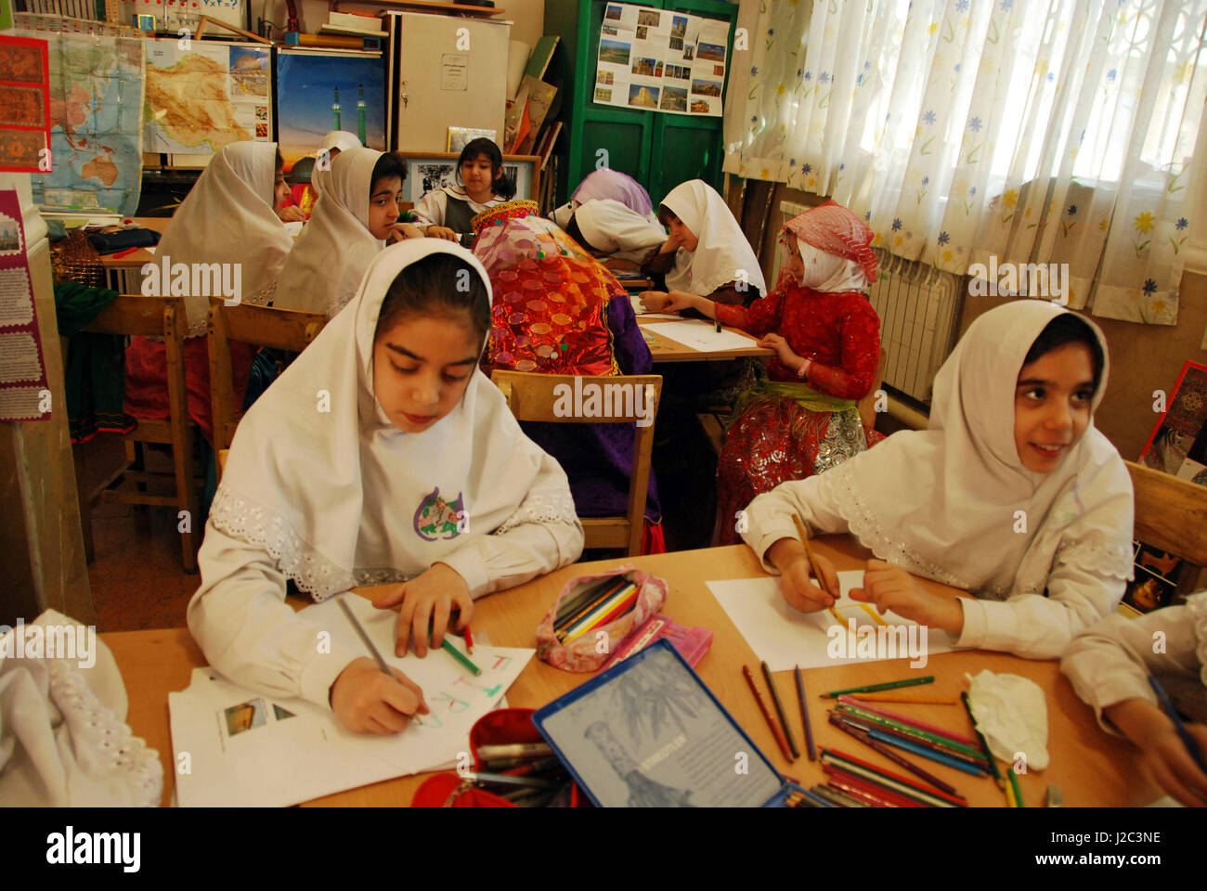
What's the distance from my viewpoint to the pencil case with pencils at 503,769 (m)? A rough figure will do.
roughly 0.92 meters

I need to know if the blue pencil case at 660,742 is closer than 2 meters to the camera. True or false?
true

